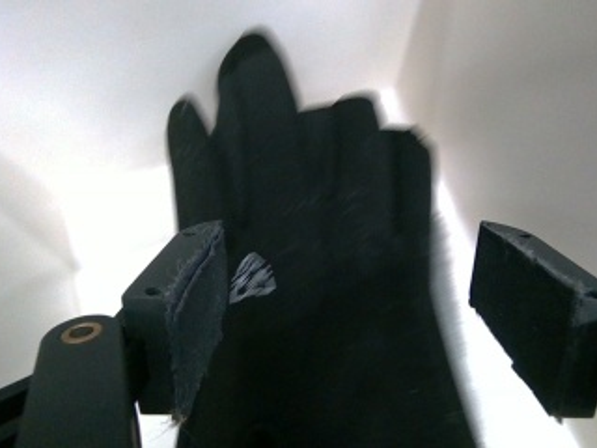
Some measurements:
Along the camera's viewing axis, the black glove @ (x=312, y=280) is 9 inches out.
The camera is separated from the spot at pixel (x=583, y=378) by 3 inches.
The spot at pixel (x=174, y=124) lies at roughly 9 inches from the camera.
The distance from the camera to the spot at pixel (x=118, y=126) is 8 inches.
